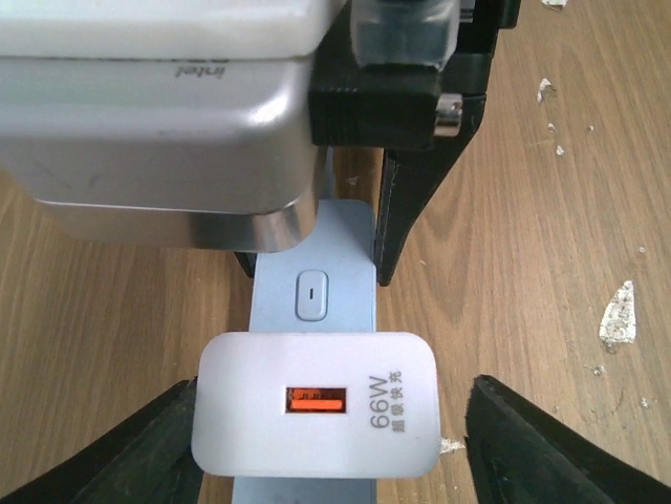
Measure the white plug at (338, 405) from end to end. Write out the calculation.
Physical span ≈ 5.0 cm
Edge pixels: (195, 405), (438, 405)
Span in the image = 438 - 195 = 243 px
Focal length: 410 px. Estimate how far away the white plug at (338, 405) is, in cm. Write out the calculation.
Depth = focal length × physical span / span in the image = 410 × 5.0 / 243 = 8.4 cm
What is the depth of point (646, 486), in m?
0.053
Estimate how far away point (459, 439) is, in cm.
15.0
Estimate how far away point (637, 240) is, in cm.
17.2
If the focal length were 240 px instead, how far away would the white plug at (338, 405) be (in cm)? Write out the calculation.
Depth = focal length × physical span / span in the image = 240 × 5.0 / 243 = 4.9 cm
